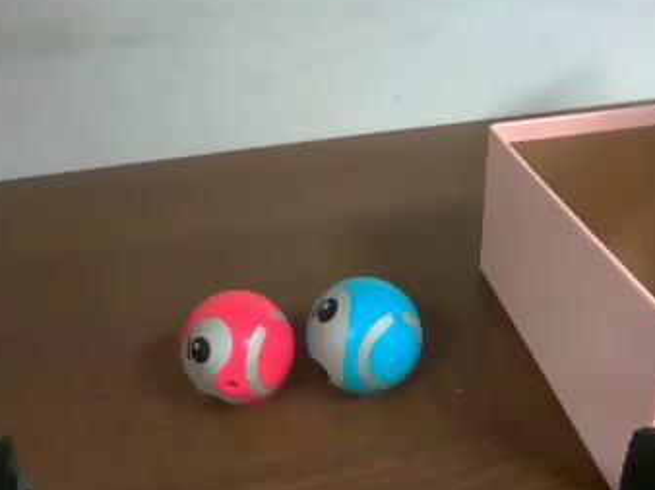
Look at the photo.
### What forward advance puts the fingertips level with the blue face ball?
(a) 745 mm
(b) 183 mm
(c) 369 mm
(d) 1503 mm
(b) 183 mm

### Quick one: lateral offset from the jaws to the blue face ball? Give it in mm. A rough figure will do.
right 16 mm

